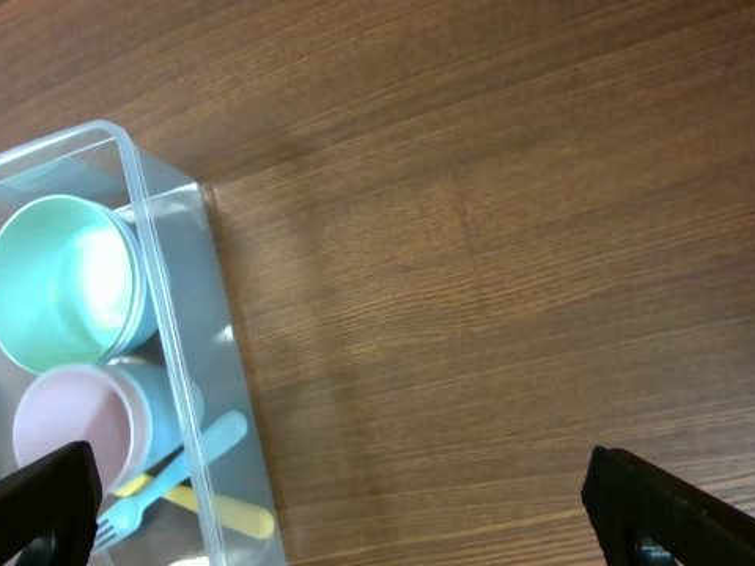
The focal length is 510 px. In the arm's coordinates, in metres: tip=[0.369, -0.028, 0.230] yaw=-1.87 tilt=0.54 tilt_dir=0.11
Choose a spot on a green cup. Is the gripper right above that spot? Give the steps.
Green cup: pixel (65, 280)
Where the gripper would land: (442, 357)
Offset right in the picture ~ -0.278 m
Offset up in the picture ~ 0.050 m
Picture right, in the arm's axes = (cos(yaw), sin(yaw)) = (cos(-1.87), sin(-1.87)) = (-0.295, -0.956)
Picture up, in the arm's axes = (-sin(yaw), cos(yaw)) = (0.956, -0.295)
Move = offset right * picture right + offset up * picture up = -0.278 * (-0.295, -0.956) + 0.050 * (0.956, -0.295) = (0.130, 0.251) m
Goal = tip + move = (0.369, -0.028) + (0.130, 0.251) = (0.499, 0.223) m
Distance to move = sqrt(0.130**2 + 0.251**2) = 0.283 m
Lined up (within 0.02 m)? 0.283 >= 0.02, so no
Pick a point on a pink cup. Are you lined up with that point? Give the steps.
Pink cup: pixel (103, 406)
Where the gripper would land: (442, 357)
Offset right in the picture ~ -0.167 m
Offset up in the picture ~ -0.021 m
Picture right, in the arm's axes = (cos(yaw), sin(yaw)) = (cos(-1.87), sin(-1.87)) = (-0.295, -0.956)
Picture up, in the arm's axes = (-sin(yaw), cos(yaw)) = (0.956, -0.295)
Move = offset right * picture right + offset up * picture up = -0.167 * (-0.295, -0.956) + (-0.021) * (0.956, -0.295) = (0.029, 0.166) m
Goal = tip + move = (0.369, -0.028) + (0.029, 0.166) = (0.398, 0.138) m
Distance to move = sqrt(0.029**2 + 0.166**2) = 0.169 m
Lined up (within 0.02 m)? 0.169 >= 0.02, so no
